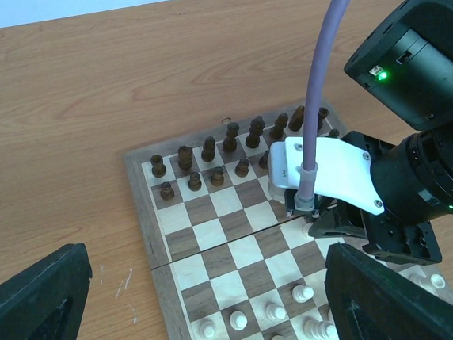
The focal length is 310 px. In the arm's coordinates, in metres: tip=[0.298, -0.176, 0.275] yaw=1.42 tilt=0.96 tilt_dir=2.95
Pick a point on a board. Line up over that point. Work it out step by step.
Board: at (226, 252)
Going straight down, the gripper lands at: (195, 308)
Offset right in the picture ≈ 0.032 m
Offset up in the picture ≈ 0.053 m
Picture right, in the arm's axes = (cos(yaw), sin(yaw)) = (cos(1.42), sin(1.42)) = (0.150, 0.989)
Picture up, in the arm's axes = (-sin(yaw), cos(yaw)) = (-0.989, 0.150)
Move = offset right · picture right + offset up · picture up = 0.032 · (0.150, 0.989) + 0.053 · (-0.989, 0.150) = (-0.048, 0.040) m
Target = tip + move = (0.298, -0.176) + (-0.048, 0.040) = (0.250, -0.136) m
Distance to move = √((-0.048)² + 0.040²) = 0.062 m
Lined up already (within 0.02 m)? 0.062 ≥ 0.02, so no
